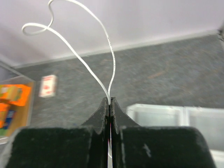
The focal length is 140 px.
lens-to-spot at pixel 196,103 distance	46.9 cm
depth at the spot at pixel 55,101	65.5 cm
depth at the spot at pixel 93,72	65.8 cm
the spot at pixel 23,124 camera depth	63.9 cm
the spot at pixel 196,103–the spot at pixel 93,72 distance	44.3 cm
